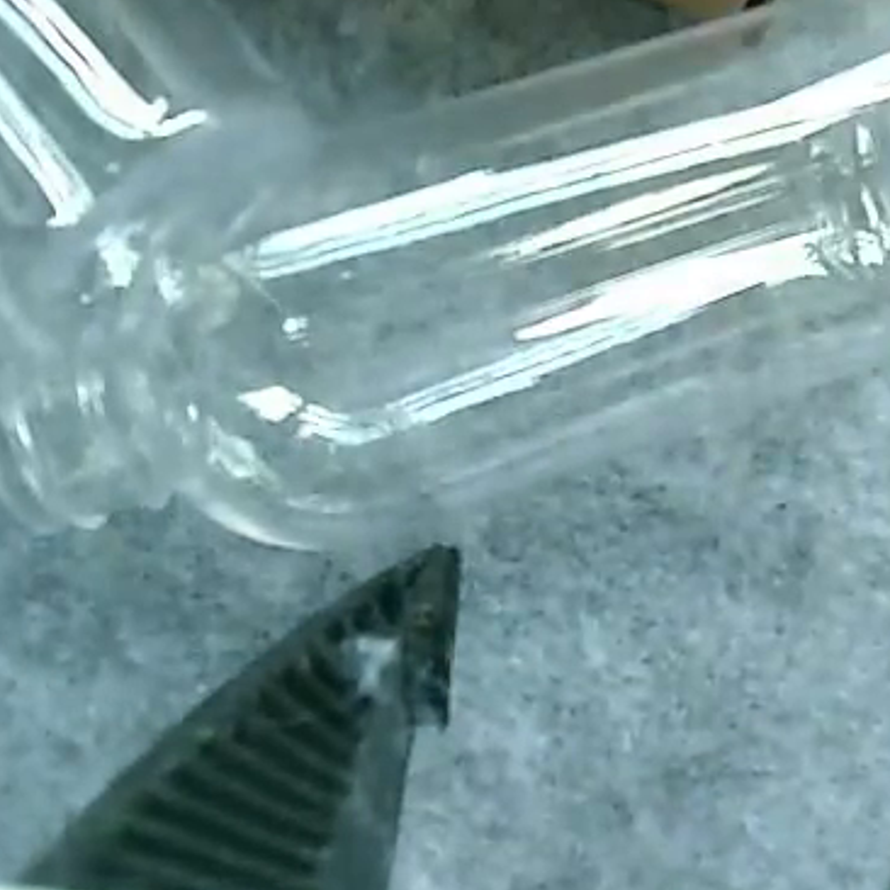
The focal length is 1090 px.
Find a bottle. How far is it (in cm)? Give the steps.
Pixel: (390, 322)
Endpoints: (483, 93), (567, 465)
Apparent span = sqrt((567 - 483)**2 + (465 - 93)**2) = 381 px
Real span ~ 4.9 cm
Depth = focal length * real span / apparent span = 1090 * 4.9 / 381 = 14.0 cm
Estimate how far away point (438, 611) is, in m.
0.11
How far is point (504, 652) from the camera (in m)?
0.13
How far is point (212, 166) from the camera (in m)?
0.13
